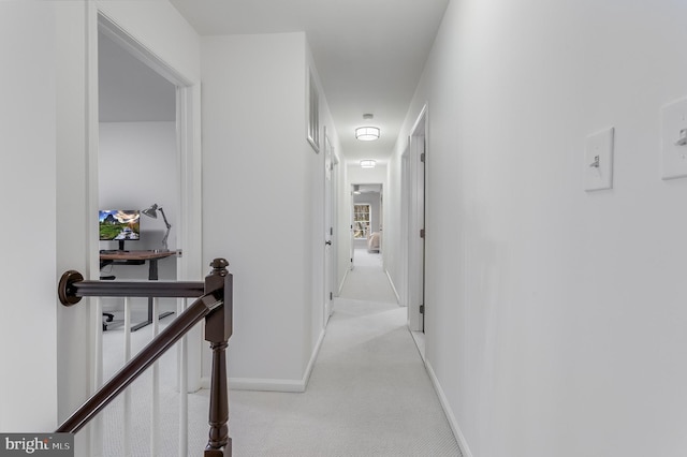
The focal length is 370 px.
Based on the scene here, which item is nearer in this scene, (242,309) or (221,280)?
(221,280)

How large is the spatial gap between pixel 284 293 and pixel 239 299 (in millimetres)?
326

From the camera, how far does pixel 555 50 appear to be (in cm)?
99

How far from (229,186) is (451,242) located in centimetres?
157

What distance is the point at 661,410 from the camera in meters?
0.64

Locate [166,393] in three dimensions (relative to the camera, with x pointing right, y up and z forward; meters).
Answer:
(-1.23, -1.15, 2.56)

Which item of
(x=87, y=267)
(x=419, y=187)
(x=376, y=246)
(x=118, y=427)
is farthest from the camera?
(x=376, y=246)

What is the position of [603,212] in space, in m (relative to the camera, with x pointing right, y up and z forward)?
(0.57, 0.03, 0.80)

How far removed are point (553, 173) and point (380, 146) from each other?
5440 mm

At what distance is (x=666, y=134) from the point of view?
63 centimetres

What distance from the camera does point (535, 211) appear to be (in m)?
1.12

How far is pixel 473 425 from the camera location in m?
1.71

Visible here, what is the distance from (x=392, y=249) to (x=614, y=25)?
5.81 m

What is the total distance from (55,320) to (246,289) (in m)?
1.29

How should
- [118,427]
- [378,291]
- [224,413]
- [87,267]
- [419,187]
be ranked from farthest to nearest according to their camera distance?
1. [378,291]
2. [419,187]
3. [118,427]
4. [87,267]
5. [224,413]

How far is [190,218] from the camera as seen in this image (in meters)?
2.55

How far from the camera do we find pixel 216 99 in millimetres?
2611

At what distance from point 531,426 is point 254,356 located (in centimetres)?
195

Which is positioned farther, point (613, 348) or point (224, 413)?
point (224, 413)

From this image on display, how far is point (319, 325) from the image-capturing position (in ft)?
11.8

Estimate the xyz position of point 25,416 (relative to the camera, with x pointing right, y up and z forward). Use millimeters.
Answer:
(-1159, -686, 1336)

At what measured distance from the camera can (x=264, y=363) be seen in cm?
262

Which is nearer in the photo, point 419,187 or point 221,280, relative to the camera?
point 221,280
